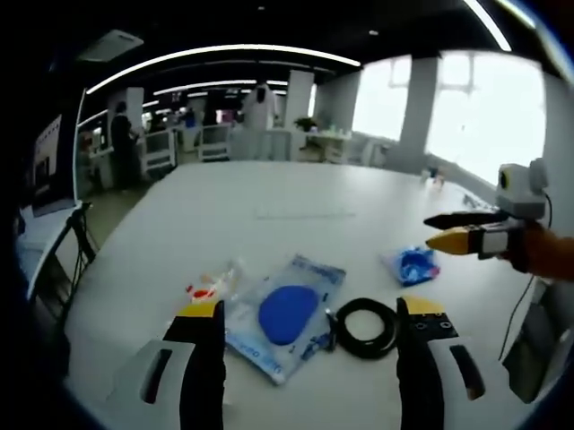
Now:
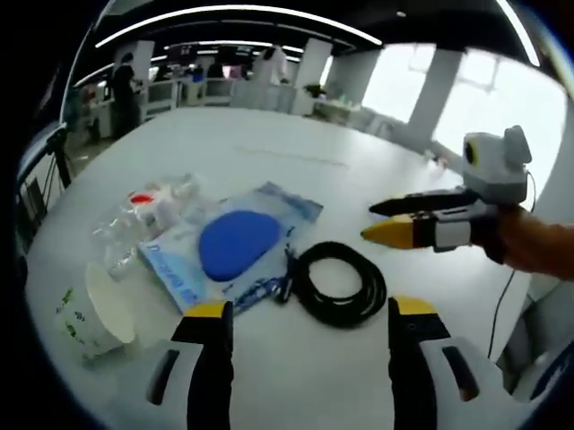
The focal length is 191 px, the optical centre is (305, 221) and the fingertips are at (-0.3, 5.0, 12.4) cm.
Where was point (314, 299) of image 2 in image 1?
[353, 343]
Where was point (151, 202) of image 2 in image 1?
[211, 295]
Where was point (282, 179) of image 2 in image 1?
[305, 246]
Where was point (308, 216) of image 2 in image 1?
[336, 281]
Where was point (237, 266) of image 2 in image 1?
[293, 331]
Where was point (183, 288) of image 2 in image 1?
[261, 356]
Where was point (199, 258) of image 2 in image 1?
[263, 331]
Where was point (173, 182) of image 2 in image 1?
[223, 273]
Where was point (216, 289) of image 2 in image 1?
[284, 351]
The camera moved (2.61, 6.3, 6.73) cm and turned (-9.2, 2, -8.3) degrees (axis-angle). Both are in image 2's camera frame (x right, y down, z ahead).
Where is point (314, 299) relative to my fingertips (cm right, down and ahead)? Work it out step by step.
Match in image 1: (353, 343)
Lens distortion: too large to triangulate
Estimated depth ≈ 17.4 cm
Right of the camera ≈ 0.9 cm
Down from the camera ≈ 7.6 cm
Offset = (right, down, depth) - fingertips = (0.9, 7.6, 17.4) - (-0.3, 5.0, 12.4) = (1.2, 2.6, 5.0) cm
Between the fingers? no
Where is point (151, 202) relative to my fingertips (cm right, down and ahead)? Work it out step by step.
Match in image 1: (211, 295)
Lens distortion: too large to triangulate
Estimated depth ≈ 15.3 cm
Right of the camera ≈ -16.5 cm
Down from the camera ≈ -2.0 cm
Offset = (right, down, depth) - fingertips = (-16.5, -2.0, 15.3) - (-0.3, 5.0, 12.4) = (-16.2, -7.0, 2.9) cm
Between the fingers? no
